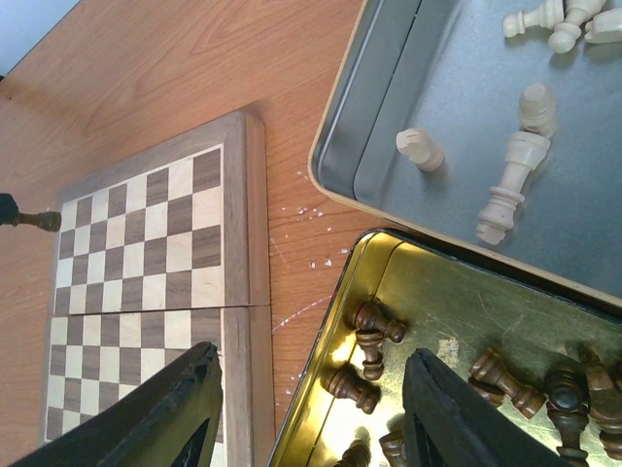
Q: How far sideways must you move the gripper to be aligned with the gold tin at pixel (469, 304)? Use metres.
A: Close to 0.081m right.
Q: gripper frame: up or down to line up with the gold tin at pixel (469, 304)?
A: It's down.
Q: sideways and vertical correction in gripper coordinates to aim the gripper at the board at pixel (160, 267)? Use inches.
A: It's 4.9in left and 3.7in down.
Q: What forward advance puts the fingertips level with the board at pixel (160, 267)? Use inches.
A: Roughly 7.4in ahead of the tips.
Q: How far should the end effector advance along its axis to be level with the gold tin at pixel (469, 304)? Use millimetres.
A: Looks like 89mm.
